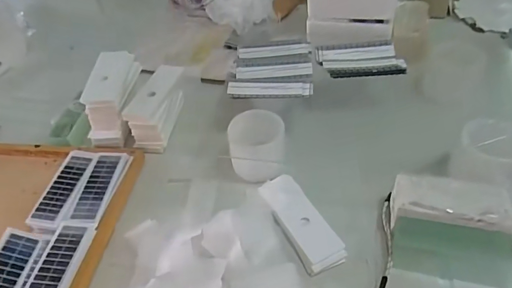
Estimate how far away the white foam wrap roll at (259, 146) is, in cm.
62.9
